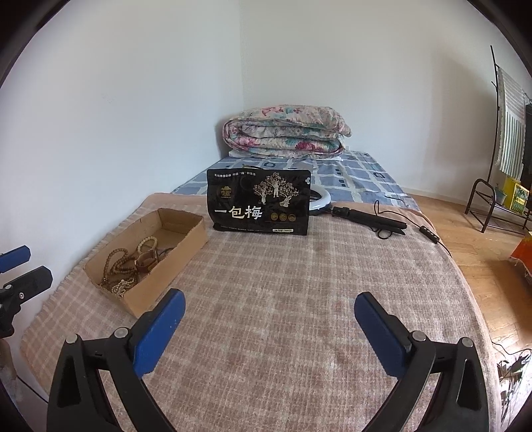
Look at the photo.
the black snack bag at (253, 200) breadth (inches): 6
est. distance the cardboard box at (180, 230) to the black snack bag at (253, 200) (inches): 8
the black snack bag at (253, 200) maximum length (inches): 9
